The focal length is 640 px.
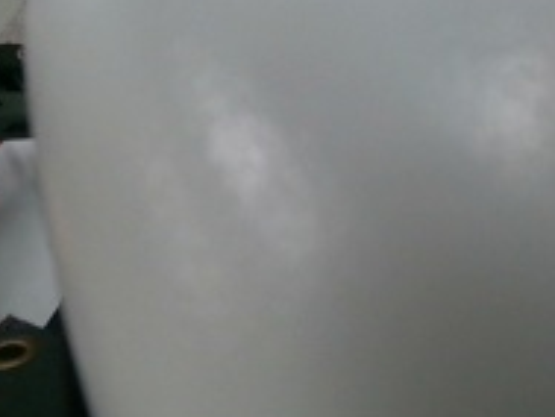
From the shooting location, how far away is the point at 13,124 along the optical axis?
23.3cm

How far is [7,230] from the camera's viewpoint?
0.890ft

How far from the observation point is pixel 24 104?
235 millimetres

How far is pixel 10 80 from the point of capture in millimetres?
240
